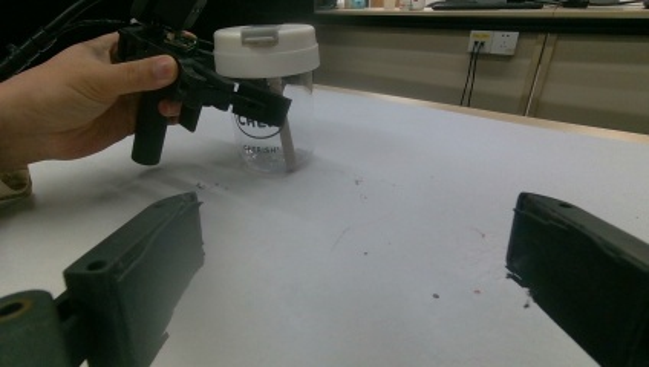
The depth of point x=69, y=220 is 24.0 centimetres.
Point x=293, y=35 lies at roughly 23.4 centimetres from the camera.
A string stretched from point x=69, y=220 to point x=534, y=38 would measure 147.7 centimetres.
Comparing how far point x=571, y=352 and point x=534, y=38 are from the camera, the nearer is point x=571, y=352.
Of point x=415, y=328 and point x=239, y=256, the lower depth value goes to point x=415, y=328.
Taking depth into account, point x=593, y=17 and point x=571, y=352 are 138.6 centimetres apart.
